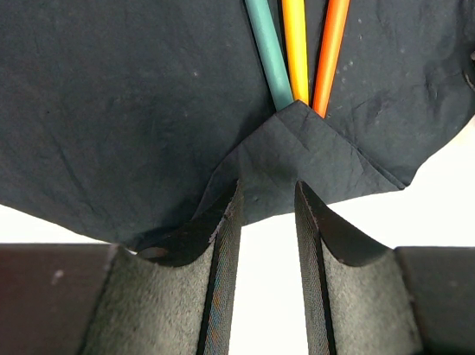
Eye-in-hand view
Input: The teal handle near (259, 14): how far in front of the fingers, along the direction the hand points?
Output: 1.4 inches
